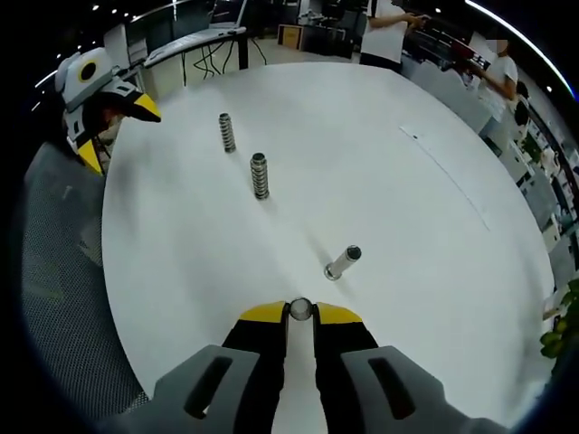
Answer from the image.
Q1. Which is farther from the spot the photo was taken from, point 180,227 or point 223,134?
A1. point 223,134

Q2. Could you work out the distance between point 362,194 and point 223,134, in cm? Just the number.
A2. 19.2

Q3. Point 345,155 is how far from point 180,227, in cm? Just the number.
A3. 23.5

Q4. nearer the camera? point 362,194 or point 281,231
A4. point 281,231

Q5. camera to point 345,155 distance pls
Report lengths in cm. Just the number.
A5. 26.0

